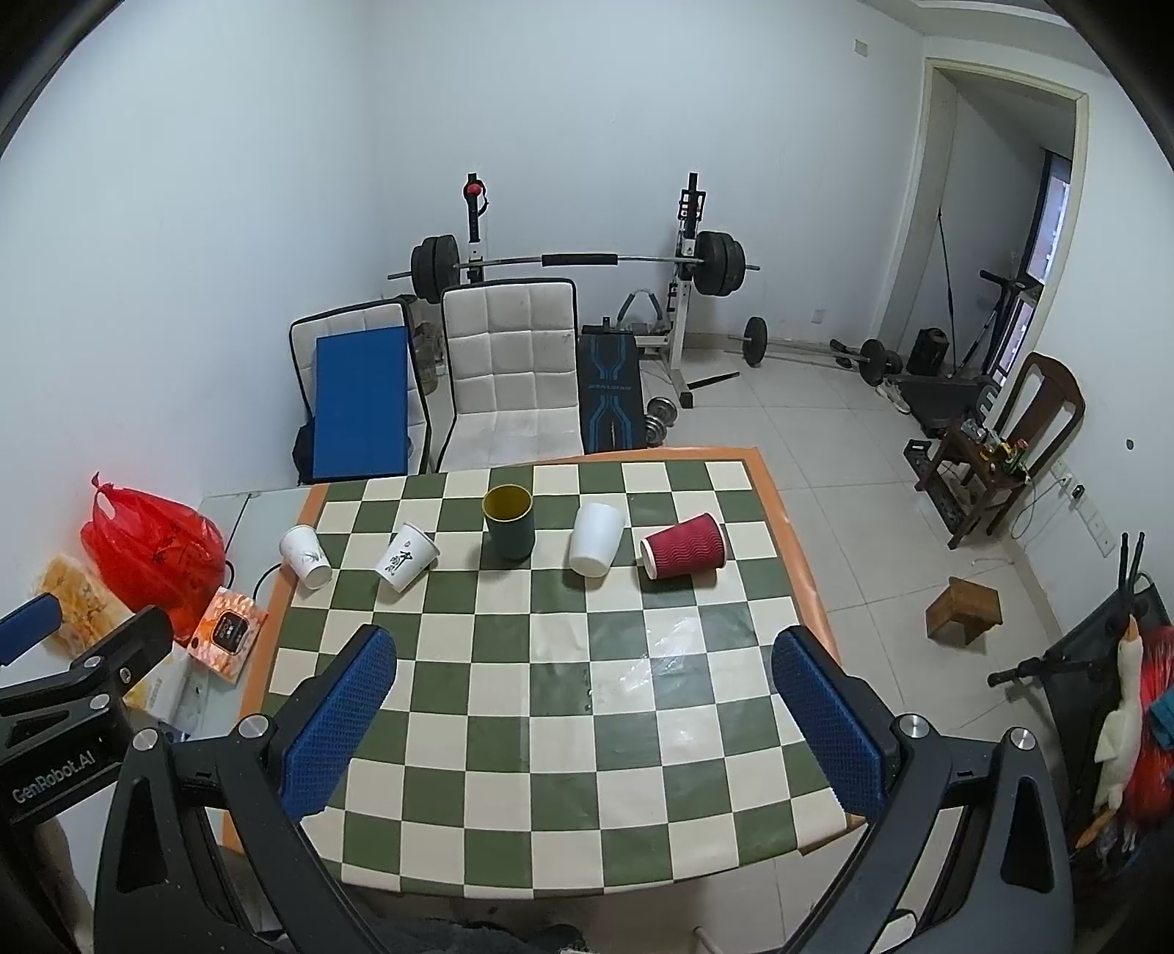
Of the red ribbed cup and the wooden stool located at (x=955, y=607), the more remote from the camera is the wooden stool.
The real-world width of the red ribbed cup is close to 7.2 cm.
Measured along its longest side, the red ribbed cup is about 11.7 cm.
